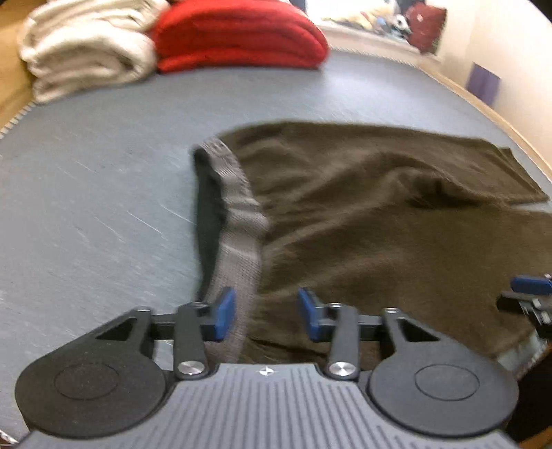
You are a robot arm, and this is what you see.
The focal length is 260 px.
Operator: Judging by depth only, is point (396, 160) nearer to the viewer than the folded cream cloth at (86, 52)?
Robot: Yes
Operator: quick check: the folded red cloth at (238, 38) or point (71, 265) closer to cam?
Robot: Point (71, 265)
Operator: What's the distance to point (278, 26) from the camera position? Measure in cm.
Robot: 62.9 cm
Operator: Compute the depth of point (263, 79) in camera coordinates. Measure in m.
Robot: 0.665 m
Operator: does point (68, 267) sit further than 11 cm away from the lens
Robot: Yes
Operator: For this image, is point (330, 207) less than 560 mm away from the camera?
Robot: Yes
